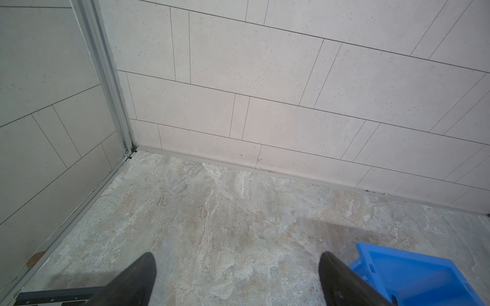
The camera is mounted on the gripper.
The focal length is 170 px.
To be in line with the bin at (414, 273), the fingertips should slide 27.8 centimeters to the right.
Ignoring sideways offset, the bin at (414, 273) is ahead of the fingertips along the gripper's axis by 10.2 centimeters.
